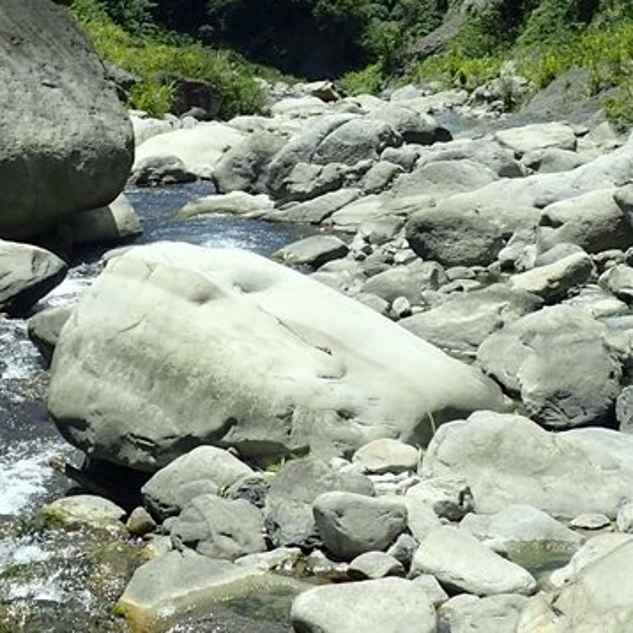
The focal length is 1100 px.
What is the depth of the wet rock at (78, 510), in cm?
516.8
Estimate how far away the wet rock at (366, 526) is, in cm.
452.3
